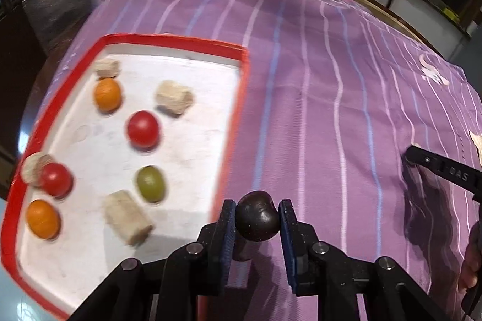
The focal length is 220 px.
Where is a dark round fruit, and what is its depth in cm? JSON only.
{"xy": [257, 220], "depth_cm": 10.7}
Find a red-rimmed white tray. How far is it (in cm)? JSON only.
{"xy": [184, 154], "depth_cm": 18.3}
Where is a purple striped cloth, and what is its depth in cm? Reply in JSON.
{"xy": [342, 92], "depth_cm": 25.5}
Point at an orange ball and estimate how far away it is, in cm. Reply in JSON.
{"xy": [107, 95], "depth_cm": 17.2}
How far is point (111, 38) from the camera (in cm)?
21.0
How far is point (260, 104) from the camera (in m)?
0.224
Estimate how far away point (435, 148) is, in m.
0.256
